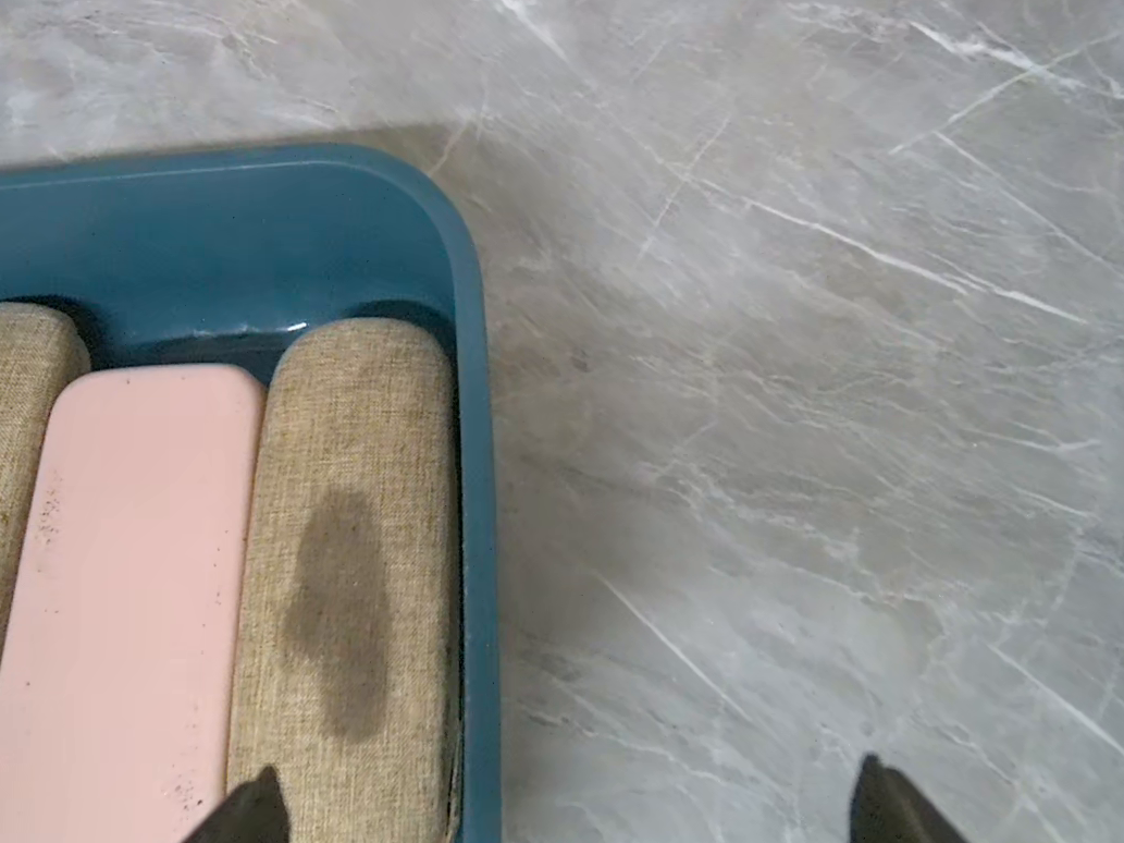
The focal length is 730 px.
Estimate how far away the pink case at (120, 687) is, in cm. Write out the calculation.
Actual size ≈ 6.9 cm
Edge pixels: (0, 665), (228, 707)
Apparent size = sqrt((228 - 0)^2 + (707 - 665)^2) = 232 px
Depth = focal length * actual size / apparent size = 730 * 6.9 / 232 = 21.7 cm
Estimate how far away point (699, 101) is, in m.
0.304
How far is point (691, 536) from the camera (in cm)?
24.4
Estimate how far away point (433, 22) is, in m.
0.330
